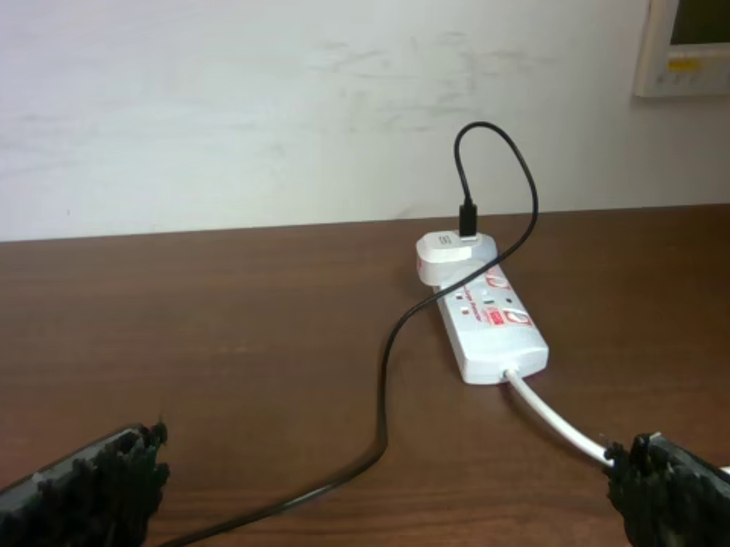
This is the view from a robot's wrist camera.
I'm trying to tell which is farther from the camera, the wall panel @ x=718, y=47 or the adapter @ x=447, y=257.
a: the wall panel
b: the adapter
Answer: a: the wall panel
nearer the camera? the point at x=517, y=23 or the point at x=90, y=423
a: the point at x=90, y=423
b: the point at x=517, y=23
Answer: a: the point at x=90, y=423
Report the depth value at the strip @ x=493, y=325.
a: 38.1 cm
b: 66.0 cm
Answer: a: 38.1 cm
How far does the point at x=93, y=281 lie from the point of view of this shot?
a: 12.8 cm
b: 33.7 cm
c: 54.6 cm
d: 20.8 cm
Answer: c: 54.6 cm
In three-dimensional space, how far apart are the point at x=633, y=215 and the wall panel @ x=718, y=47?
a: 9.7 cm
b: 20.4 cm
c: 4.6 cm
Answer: b: 20.4 cm
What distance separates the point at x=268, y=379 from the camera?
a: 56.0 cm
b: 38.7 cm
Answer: b: 38.7 cm
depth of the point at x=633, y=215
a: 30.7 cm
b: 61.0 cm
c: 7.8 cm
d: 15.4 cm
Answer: b: 61.0 cm
